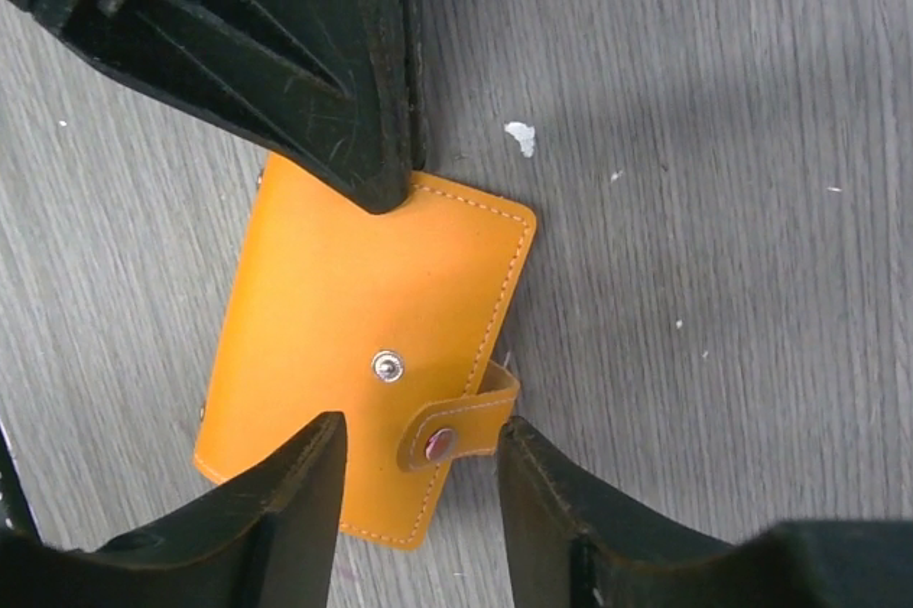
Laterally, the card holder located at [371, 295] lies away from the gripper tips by 0.5 in left.
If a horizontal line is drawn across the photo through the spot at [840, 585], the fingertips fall above it.
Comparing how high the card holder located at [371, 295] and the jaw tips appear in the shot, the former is higher.
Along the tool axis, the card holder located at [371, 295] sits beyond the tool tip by 1.4 in.
